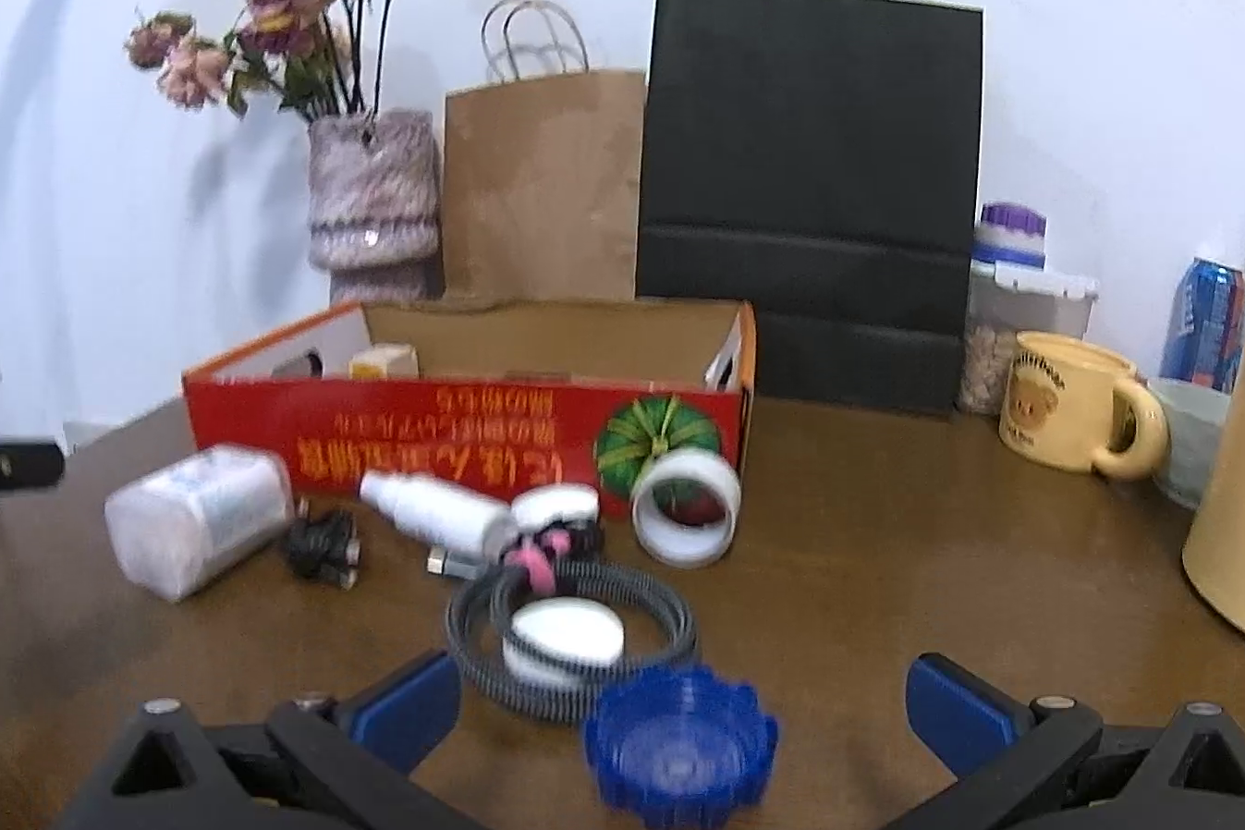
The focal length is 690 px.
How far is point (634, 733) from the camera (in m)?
0.184
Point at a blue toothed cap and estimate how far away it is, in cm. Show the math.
Location: (681, 748)
Endpoints: (584, 749), (777, 745)
Size in pixels = sqrt((777 - 584)^2 + (749 - 745)^2) = 193 px
Real size ≈ 5.3 cm
Depth = focal length * real size / size in pixels = 690 * 5.3 / 193 = 18.9 cm
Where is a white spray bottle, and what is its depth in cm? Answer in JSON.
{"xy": [433, 512], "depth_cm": 28.4}
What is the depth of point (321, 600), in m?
0.261
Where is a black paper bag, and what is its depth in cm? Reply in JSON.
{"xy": [809, 197], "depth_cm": 47.1}
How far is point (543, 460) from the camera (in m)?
0.324
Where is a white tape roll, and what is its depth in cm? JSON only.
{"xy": [686, 507], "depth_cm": 31.8}
